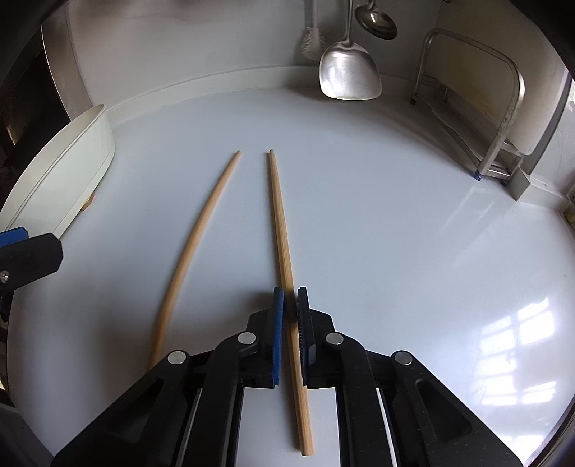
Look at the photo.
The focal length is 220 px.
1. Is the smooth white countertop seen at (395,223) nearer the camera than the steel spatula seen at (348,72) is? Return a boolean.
True
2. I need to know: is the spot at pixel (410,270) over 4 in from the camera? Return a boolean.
True
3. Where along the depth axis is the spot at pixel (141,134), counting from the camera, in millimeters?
Estimated at 261 mm.
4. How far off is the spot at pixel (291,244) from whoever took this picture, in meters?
Depth: 0.15 m.
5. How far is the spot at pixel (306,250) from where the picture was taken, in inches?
It's 6 in away.
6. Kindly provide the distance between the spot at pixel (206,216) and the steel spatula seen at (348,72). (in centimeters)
It comes to 27 cm.
